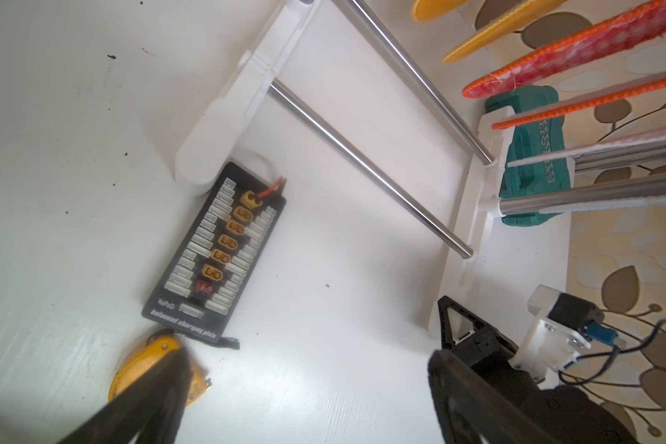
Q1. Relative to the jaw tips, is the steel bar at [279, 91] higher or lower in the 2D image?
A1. In the 2D image, the steel bar at [279, 91] appears higher than the jaw tips.

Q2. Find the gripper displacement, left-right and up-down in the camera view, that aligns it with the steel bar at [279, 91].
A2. Adjust 3.4 cm to the left and 8.4 cm up.

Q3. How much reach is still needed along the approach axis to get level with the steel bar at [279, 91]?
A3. About 24.6 cm along the axis.

